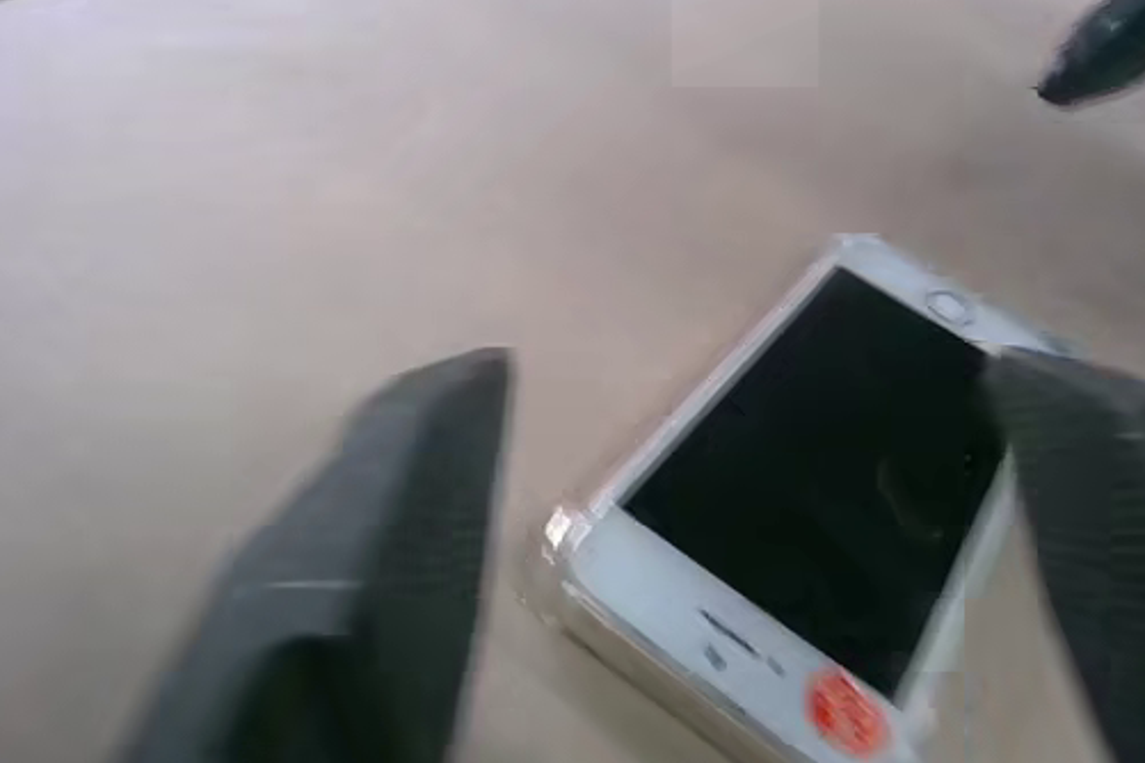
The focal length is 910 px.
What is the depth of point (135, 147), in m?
0.168
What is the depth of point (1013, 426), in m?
0.101
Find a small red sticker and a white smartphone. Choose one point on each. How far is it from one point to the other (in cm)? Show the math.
Small red sticker: pixel (842, 709), depth ≈ 12.4 cm
White smartphone: pixel (780, 558), depth ≈ 13.9 cm
Difference in the image plane ≈ 1.9 cm
Depth difference = 13.9 - 12.4 = 1.5 cm
Total distance = √(difference in the image plane² + depth difference²) = √(1.9² + 1.5²) = 2.4 cm
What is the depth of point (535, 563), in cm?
13.4
